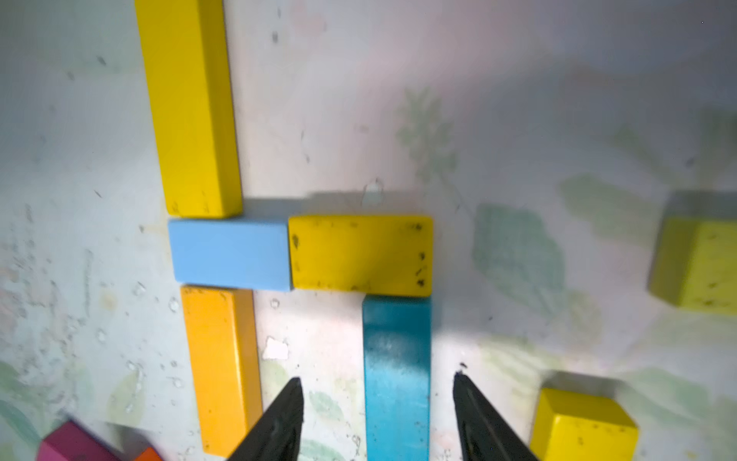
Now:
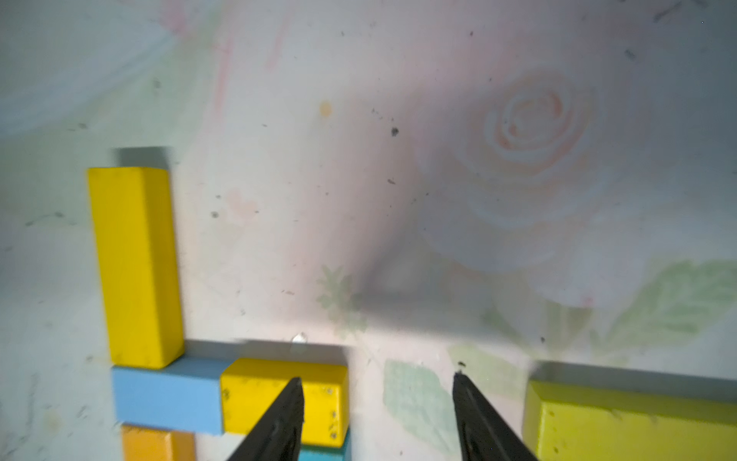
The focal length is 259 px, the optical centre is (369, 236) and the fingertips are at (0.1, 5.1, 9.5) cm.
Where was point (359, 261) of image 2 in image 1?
[450, 79]
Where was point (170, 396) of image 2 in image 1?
[233, 247]
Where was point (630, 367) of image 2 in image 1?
out of view
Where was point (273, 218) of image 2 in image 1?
[344, 33]
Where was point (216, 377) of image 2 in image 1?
[283, 221]
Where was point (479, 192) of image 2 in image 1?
out of view
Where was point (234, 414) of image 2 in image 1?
[304, 265]
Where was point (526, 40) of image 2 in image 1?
out of view
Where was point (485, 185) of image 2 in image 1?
out of view
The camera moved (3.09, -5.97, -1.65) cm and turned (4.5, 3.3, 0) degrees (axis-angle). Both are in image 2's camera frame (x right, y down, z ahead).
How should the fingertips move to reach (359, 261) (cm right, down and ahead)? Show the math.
Same point in image 1: (450, 79)
Lens distortion: small
Corrected for the turn = (450, 79) rotated by (-4.5, -3.3, 0) degrees = (431, 108)
Shift in y = 108 - 261 = -153 px
Pixels from centre = 108 - 236 = -128 px
Depth = (focal length * move down - pixels from centre * move ahead) / shift = (259 * (-5.97) - (-128) * (-1.65)) / (-153) = (-1546.23 - 211.2) / (-153) = -1757.43 / (-153) = 11.5 cm
Right of the camera = (x - centre x) * depth / focal length = (359 - 369) * 11.5 / 259 = -0.4 cm
Down from the camera = (y - centre y) * depth / focal length = (261 - 236) * 11.5 / 259 = 1.1 cm
Offset = (right, down, depth) - fingertips = (-0.4, 1.1, 11.5) - (0.1, 5.1, 9.5) = (-0.5, -4.0, 2.0) cm
Between the fingers? no
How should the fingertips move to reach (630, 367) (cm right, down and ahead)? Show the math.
Same point in image 1: out of view, so can't triangulate
Depth: about 11.3 cm
Right of the camera: about 11.4 cm
Down from the camera: about 5.3 cm
Offset = (right, down, depth) - fingertips = (11.4, 5.3, 11.3) - (0.1, 5.1, 9.5) = (11.3, 0.2, 1.8) cm
Between the fingers? no
